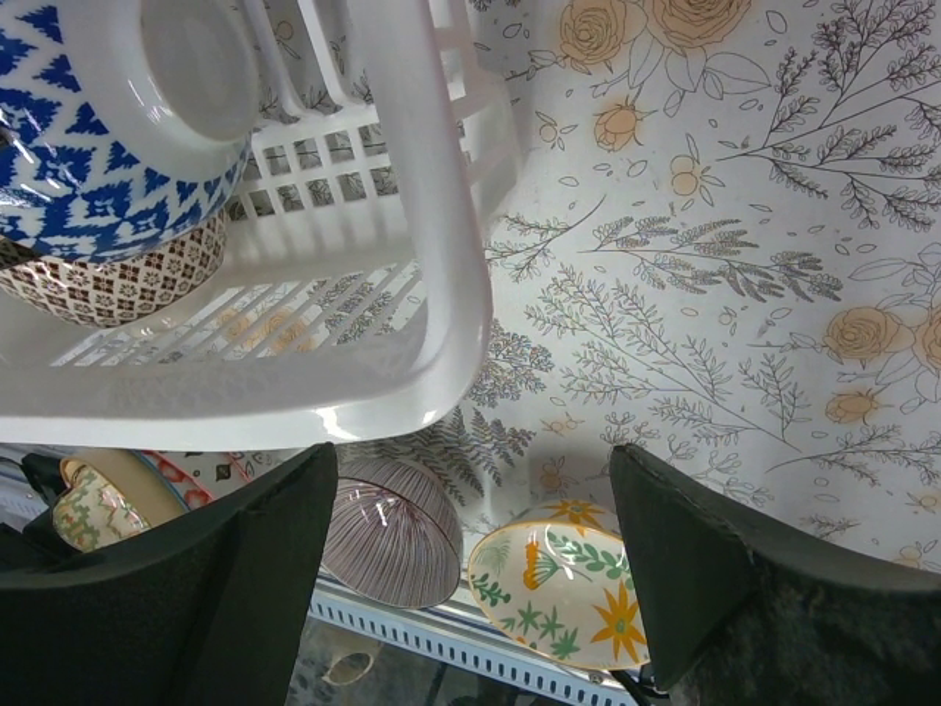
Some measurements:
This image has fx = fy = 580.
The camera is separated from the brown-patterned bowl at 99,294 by 25 centimetres.
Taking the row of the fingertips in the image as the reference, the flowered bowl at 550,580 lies below it.
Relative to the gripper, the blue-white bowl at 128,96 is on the left.
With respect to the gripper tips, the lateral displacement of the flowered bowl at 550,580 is 5 centimetres to the right.
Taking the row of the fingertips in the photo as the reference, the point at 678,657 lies below it.
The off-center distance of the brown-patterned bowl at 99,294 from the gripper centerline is 16 centimetres to the left.
